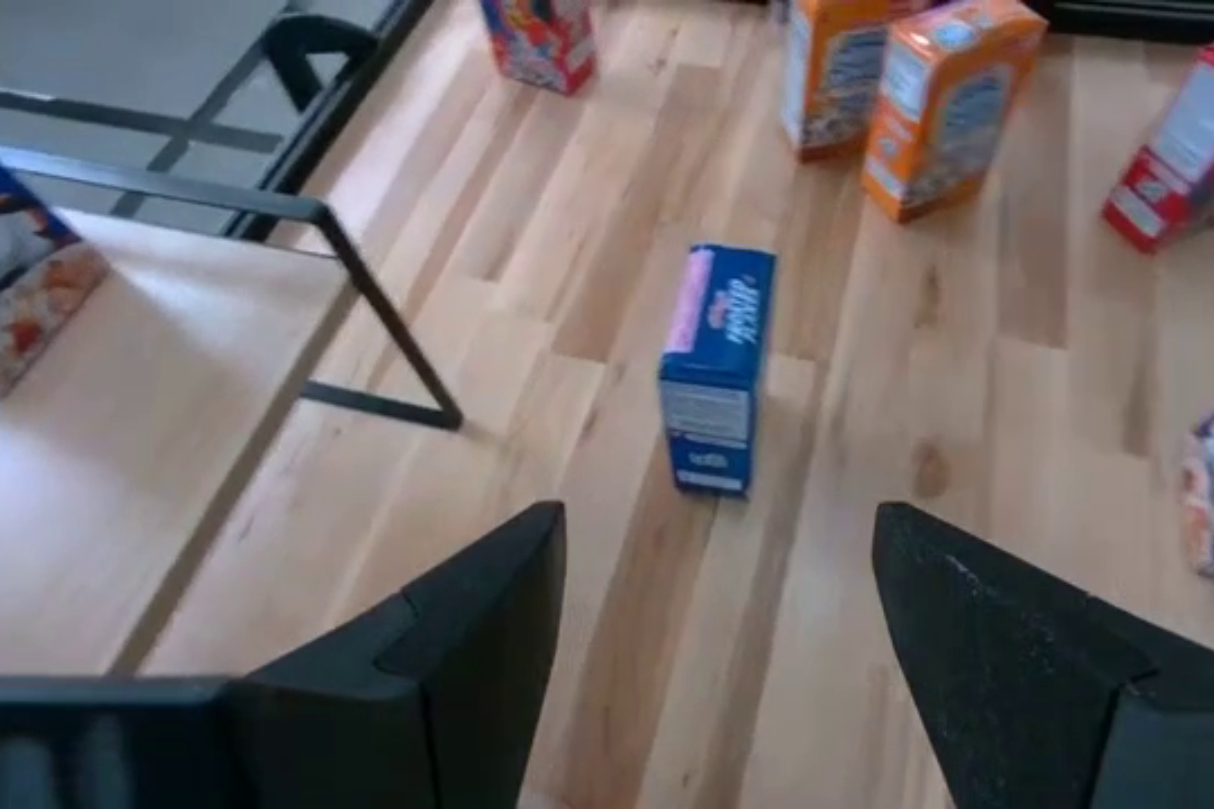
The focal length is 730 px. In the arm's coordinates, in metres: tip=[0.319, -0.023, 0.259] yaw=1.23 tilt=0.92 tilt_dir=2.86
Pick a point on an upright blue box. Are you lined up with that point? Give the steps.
Upright blue box: at (716, 403)
Where the gripper would land if lowered straight down: (734, 764)
Gap right in the picture ≈ -0.001 m
Gap up in the picture ≈ 0.126 m
Picture right, in the arm's axes = (cos(yaw), sin(yaw)) = (cos(1.23), sin(1.23)) = (0.334, 0.942)
Picture up, in the arm's axes = (-sin(yaw), cos(yaw)) = (-0.942, 0.334)
Move = gap right × picture right + gap up × picture up = -0.001 × (0.334, 0.942) + 0.126 × (-0.942, 0.334) = (-0.119, 0.041) m
New position = tip + move = (0.319, -0.023) + (-0.119, 0.041) = (0.200, 0.018) m
Distance to move = √((-0.119)² + 0.041²) = 0.126 m
Lined up (within 0.02 m)? 0.126 ≥ 0.02, so no
